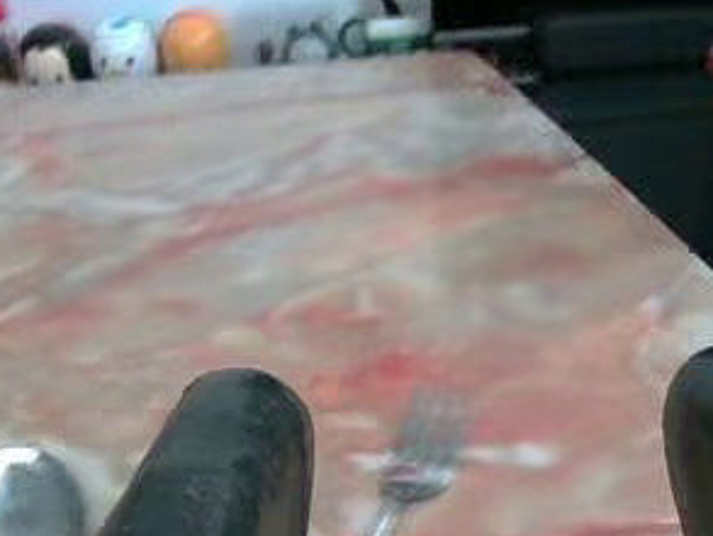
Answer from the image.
Between the spot at (417, 110) and the spot at (507, 410), what's closest to the camera? Answer in a sentence. Answer: The closer one is the spot at (507, 410).
Where along the depth axis is the spot at (285, 510), counting from the camera (cm)? Tell me briefly. Answer: About 8.9 cm.
Find the distance between the spot at (507, 415) and the camera. Measure in cm. Tell me briefly. Answer: 37.6 cm, roughly.
